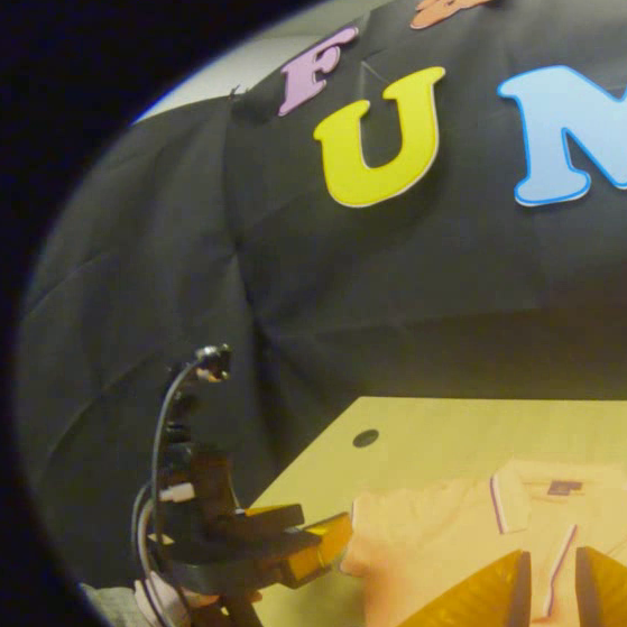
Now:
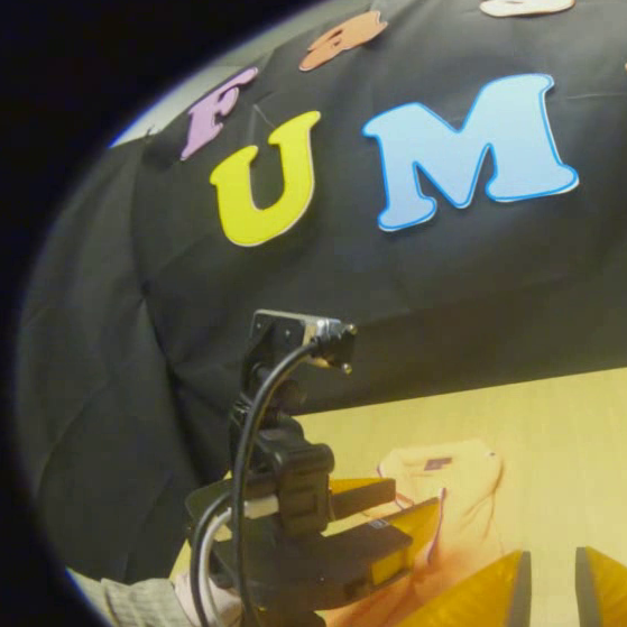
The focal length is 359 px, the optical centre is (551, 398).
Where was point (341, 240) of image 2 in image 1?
[466, 211]
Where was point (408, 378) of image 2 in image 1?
[532, 378]
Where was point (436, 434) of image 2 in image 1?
[563, 451]
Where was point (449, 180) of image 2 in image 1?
[608, 154]
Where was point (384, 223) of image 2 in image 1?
[522, 196]
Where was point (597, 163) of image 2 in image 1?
out of view
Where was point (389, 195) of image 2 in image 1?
[531, 164]
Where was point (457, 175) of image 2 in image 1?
[618, 150]
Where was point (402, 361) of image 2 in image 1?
[528, 359]
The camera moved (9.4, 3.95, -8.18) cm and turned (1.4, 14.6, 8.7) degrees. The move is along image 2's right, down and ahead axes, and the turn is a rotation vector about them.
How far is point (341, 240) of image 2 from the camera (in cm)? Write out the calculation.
In image 1: (466, 211)
Lens distortion: too large to triangulate
Depth ≈ 51.6 cm
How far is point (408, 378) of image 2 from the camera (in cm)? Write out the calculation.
In image 1: (532, 378)
Lens distortion: too large to triangulate
Depth ≈ 69.1 cm
